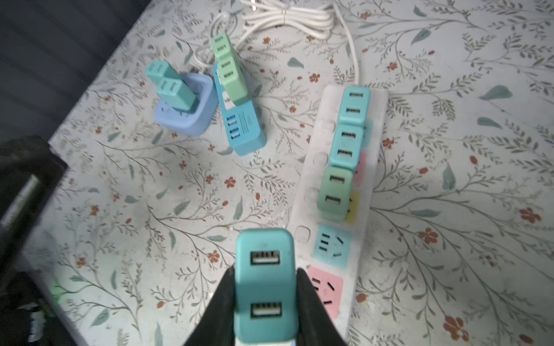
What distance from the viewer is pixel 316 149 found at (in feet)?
0.775

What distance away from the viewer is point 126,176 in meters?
0.344

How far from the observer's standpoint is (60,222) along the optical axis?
35.1 cm

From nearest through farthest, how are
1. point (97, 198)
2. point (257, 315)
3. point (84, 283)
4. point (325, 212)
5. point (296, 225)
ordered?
point (257, 315) → point (325, 212) → point (296, 225) → point (84, 283) → point (97, 198)

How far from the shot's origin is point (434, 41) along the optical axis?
271mm

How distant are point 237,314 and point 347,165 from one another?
5.59 inches

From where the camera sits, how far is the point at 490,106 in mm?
228

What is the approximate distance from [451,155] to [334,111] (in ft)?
0.459

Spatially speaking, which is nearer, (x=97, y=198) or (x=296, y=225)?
(x=296, y=225)

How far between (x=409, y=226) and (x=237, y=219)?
20.3 cm

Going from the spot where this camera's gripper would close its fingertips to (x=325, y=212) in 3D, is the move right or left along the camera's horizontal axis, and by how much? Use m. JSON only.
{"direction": "right", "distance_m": 0.053}

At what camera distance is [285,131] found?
28.9cm

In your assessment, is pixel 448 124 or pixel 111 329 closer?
pixel 448 124

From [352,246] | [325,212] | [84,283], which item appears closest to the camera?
[325,212]

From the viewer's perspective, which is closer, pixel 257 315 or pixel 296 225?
pixel 257 315

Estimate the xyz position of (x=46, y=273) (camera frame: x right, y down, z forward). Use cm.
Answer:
(-36.6, 16.4, 32.3)

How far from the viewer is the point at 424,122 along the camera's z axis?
242 mm

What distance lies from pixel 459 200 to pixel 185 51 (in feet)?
1.657

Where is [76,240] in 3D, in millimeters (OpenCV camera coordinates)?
(-322, 115, 328)

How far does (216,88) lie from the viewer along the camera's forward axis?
32.3cm

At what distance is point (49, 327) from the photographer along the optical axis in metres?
0.281

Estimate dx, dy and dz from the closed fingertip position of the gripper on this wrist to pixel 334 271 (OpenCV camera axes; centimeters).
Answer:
(6.8, 4.5, 9.7)

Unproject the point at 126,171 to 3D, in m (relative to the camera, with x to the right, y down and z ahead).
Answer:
(-0.251, 0.005, 0.347)

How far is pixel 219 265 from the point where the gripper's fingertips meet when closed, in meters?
0.182

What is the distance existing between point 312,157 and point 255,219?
106 millimetres

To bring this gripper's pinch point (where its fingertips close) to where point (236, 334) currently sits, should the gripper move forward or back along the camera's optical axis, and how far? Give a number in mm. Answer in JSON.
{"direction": "back", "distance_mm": 19}

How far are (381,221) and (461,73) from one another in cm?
21.0
